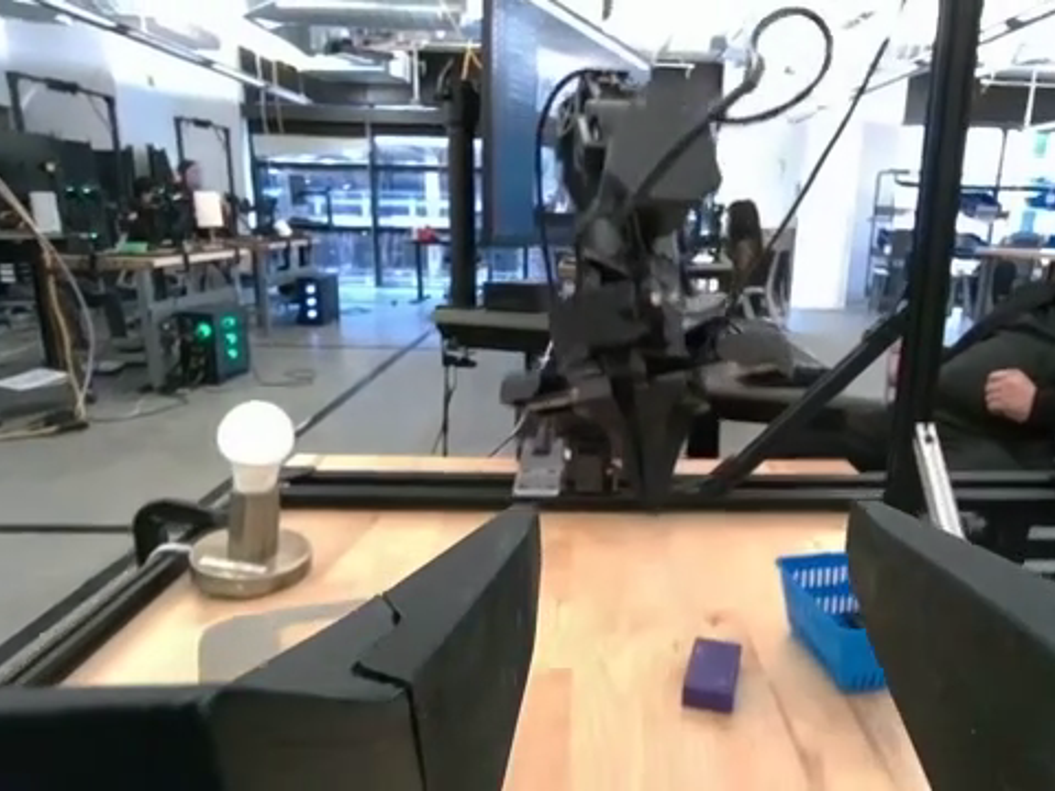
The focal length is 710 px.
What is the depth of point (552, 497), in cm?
79.2
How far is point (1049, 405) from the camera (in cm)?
151.6
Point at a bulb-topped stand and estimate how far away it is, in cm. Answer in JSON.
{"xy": [251, 559], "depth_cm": 61.1}
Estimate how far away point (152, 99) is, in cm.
501.5
